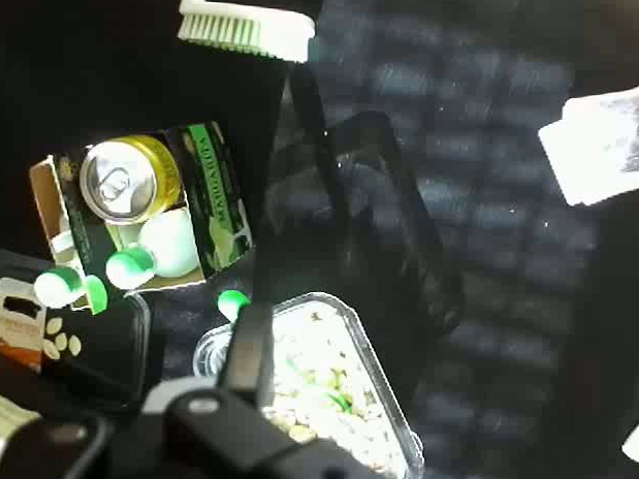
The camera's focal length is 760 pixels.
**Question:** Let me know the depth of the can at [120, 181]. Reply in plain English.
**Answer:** The camera depth at the can at [120, 181] is 0.501 m.

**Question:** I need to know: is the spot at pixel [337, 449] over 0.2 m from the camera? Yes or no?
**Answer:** no

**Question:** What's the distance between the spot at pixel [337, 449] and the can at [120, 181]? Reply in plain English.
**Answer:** The distance from the spot at pixel [337, 449] to the can at [120, 181] is 0.430 m.

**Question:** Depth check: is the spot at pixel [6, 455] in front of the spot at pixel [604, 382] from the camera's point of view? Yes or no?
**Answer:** yes

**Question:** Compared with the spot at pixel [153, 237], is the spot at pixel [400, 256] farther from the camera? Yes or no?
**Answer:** yes

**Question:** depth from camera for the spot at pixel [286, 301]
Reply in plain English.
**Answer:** The distance between the lens and the spot at pixel [286, 301] is 0.624 m.

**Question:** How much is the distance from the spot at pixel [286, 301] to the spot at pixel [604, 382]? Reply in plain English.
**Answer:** Between the spot at pixel [286, 301] and the spot at pixel [604, 382], the distance is 0.266 m.

